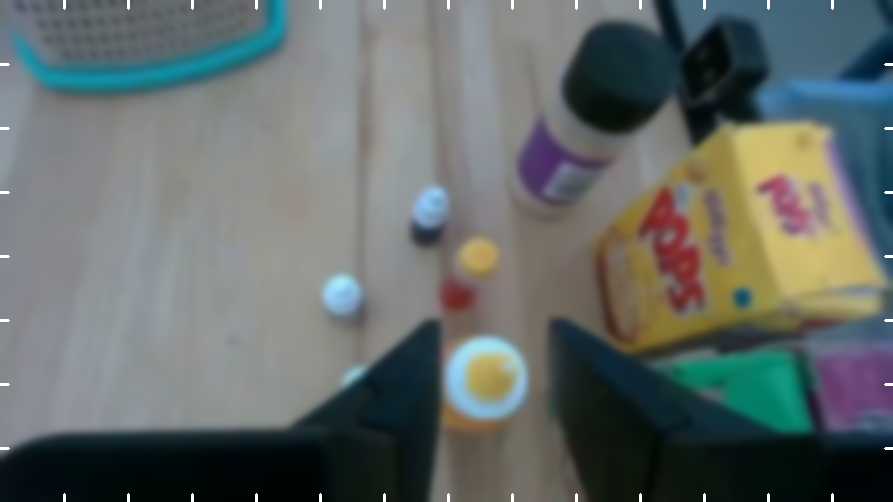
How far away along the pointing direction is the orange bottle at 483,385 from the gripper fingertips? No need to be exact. approx. 22 mm
